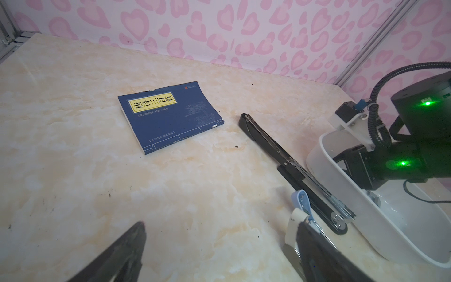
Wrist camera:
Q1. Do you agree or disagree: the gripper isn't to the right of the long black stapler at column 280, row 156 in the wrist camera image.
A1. agree

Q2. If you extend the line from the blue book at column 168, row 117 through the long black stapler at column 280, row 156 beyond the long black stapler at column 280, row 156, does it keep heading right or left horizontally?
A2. right

